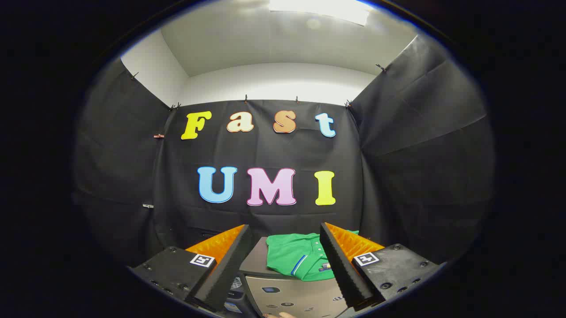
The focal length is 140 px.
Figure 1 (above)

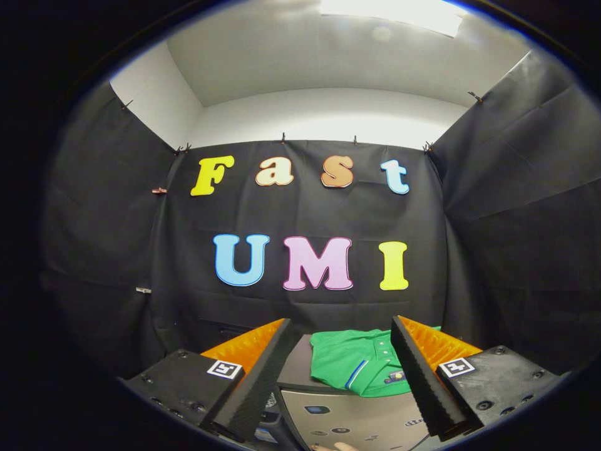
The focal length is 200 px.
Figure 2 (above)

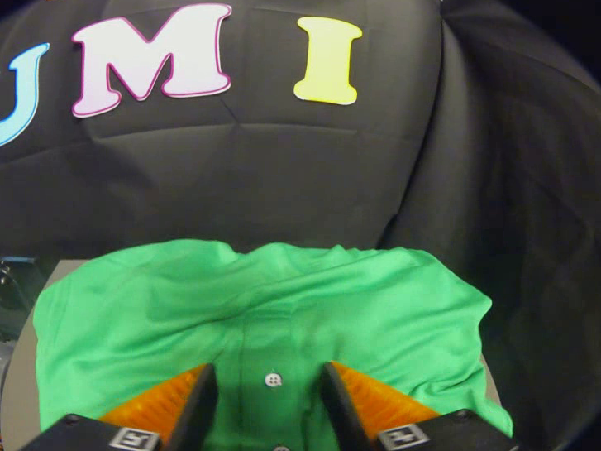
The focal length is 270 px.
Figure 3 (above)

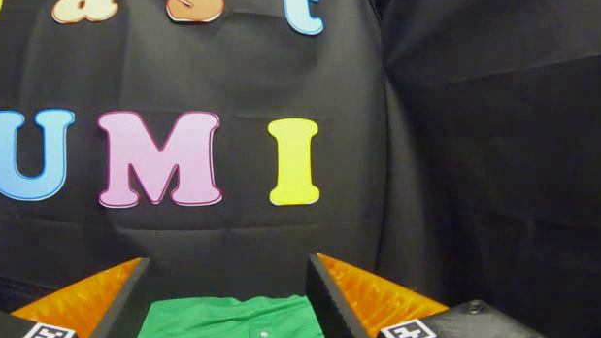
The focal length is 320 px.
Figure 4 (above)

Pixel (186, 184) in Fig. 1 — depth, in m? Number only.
0.957
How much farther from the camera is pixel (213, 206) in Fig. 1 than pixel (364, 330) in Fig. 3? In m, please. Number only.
0.790
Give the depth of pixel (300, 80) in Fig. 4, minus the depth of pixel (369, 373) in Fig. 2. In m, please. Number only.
0.725
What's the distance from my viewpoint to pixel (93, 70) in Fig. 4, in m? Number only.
0.759
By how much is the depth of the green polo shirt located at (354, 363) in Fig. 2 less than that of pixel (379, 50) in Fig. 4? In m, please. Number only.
0.756
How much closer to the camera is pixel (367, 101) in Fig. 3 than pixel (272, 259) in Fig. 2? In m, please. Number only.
0.445
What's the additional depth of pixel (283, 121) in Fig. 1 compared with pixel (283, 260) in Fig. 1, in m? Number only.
0.896
